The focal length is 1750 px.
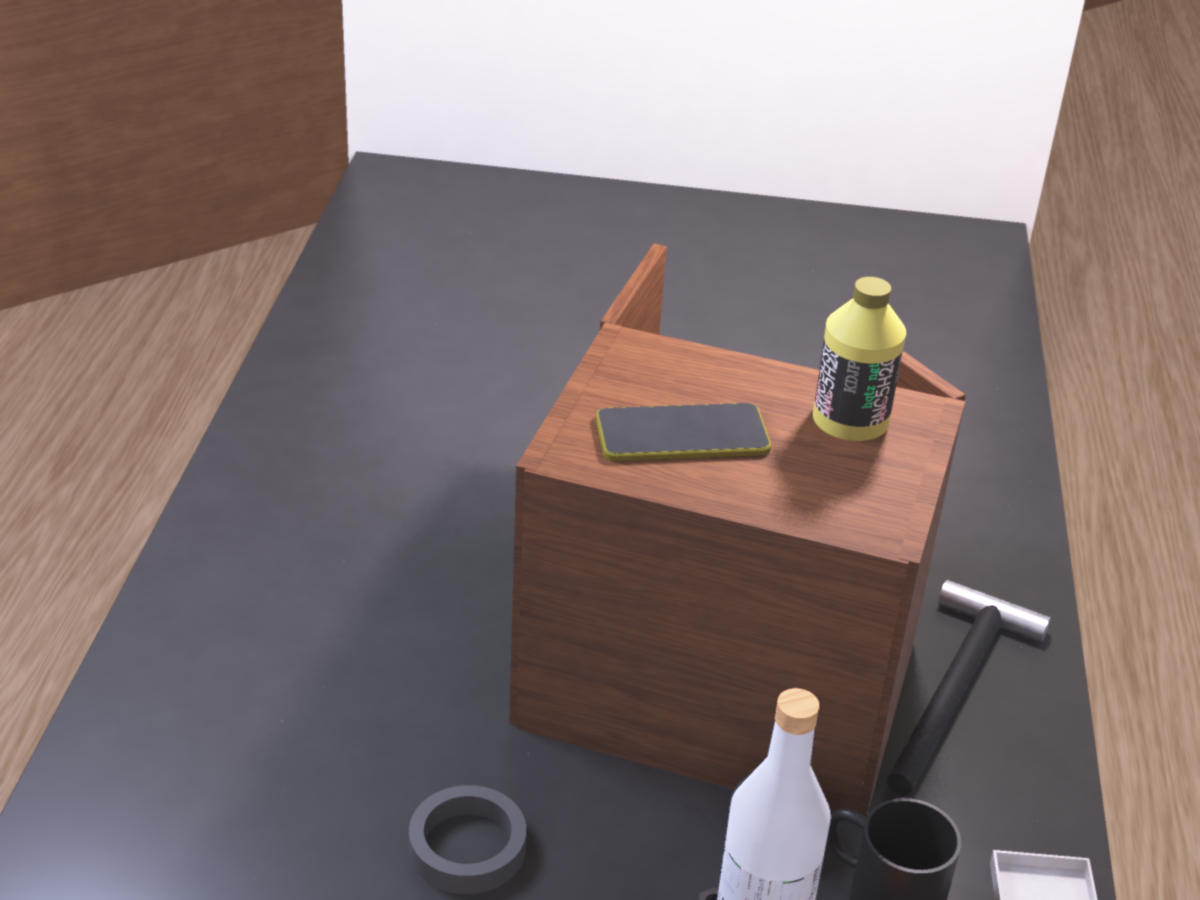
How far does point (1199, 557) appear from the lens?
10.428ft

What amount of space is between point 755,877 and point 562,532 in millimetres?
335

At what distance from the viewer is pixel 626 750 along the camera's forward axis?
5.290 ft

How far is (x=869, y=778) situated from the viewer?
1540mm

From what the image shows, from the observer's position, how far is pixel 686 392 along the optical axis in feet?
5.136

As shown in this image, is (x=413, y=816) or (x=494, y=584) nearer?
(x=413, y=816)

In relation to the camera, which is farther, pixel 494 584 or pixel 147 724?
pixel 494 584

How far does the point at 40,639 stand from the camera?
2.856 meters

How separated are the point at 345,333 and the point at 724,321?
1.573 ft

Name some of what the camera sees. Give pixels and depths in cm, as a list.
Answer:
- phone [682,432]: 150.2 cm
- hammer [960,672]: 169.9 cm

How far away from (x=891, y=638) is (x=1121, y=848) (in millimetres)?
1368

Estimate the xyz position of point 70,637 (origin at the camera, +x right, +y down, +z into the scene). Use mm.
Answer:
(-867, 307, 2863)

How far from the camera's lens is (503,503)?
191.4cm

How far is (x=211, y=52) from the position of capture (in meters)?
3.605

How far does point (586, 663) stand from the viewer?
1565 millimetres

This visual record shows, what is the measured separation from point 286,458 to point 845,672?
76.0cm

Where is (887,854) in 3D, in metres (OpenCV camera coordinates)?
(0.250, 0.351, 1.519)

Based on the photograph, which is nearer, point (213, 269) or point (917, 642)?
point (917, 642)
